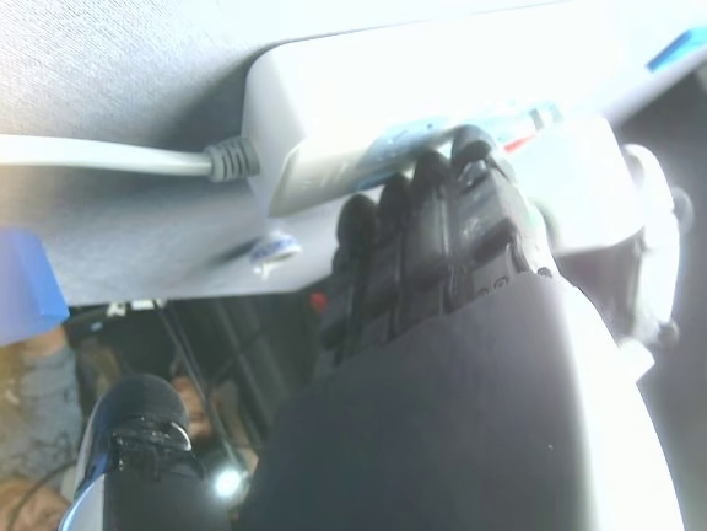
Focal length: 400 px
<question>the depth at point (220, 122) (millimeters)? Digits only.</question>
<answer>142</answer>
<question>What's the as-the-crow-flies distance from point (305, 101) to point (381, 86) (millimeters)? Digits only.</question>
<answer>24</answer>
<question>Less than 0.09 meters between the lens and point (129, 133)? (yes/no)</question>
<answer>No.</answer>
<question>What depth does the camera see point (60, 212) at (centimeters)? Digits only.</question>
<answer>15.2</answer>
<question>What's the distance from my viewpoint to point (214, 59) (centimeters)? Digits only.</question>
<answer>11.4</answer>
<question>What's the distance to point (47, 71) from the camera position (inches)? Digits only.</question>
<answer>3.7</answer>
